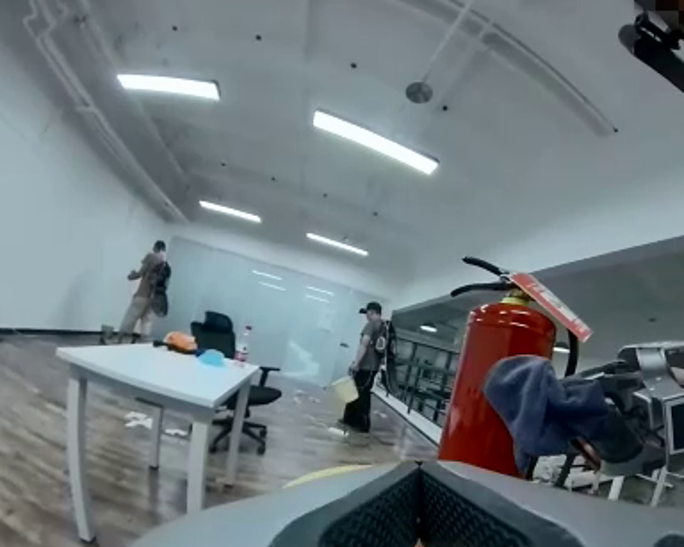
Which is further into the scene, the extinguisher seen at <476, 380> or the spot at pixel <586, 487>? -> The spot at pixel <586, 487>
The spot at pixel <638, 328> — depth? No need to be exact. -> 2.9 meters
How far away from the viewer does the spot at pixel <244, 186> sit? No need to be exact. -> 5.8 meters
